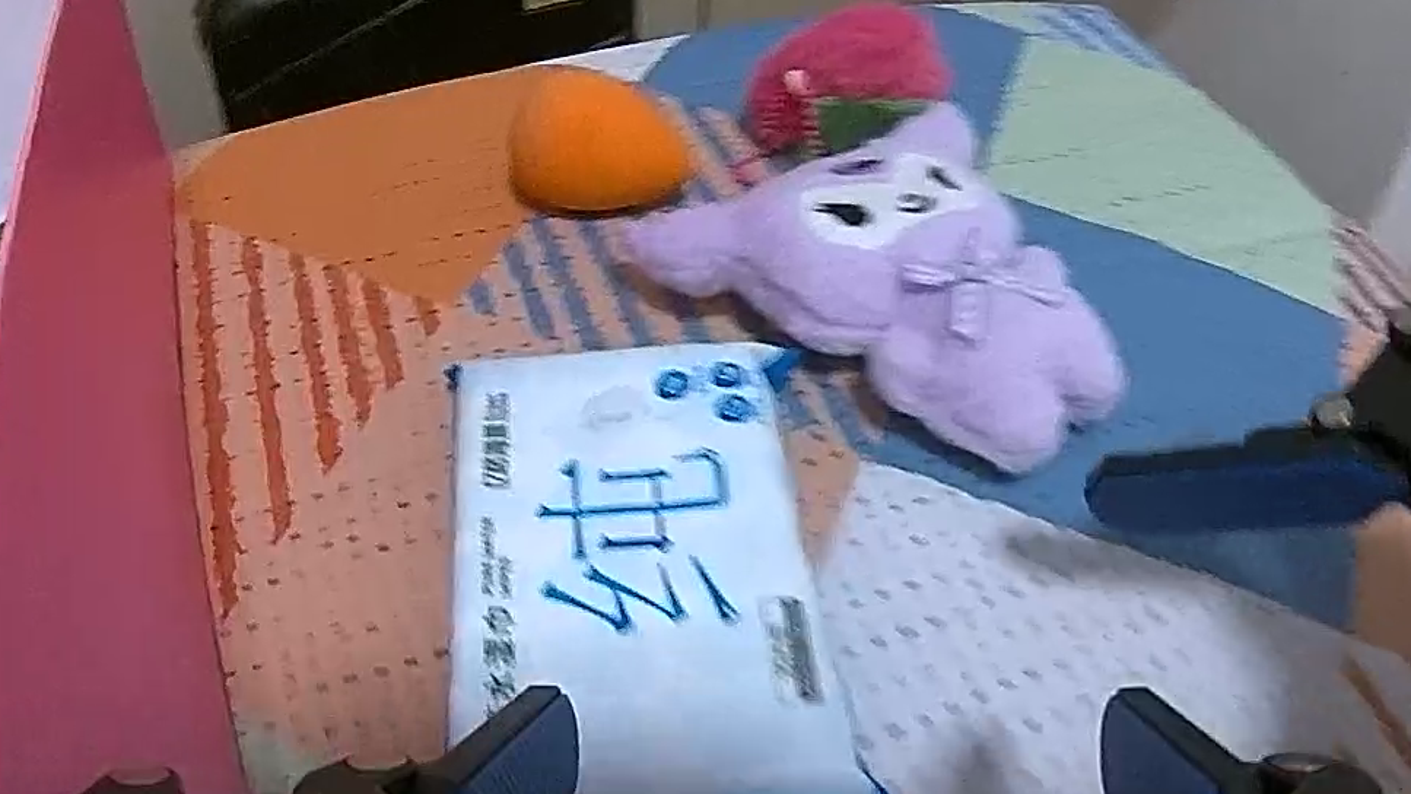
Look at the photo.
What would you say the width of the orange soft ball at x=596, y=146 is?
5.0 centimetres
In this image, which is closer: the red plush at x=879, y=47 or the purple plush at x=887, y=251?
the purple plush
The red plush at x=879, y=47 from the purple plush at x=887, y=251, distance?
8.2 centimetres
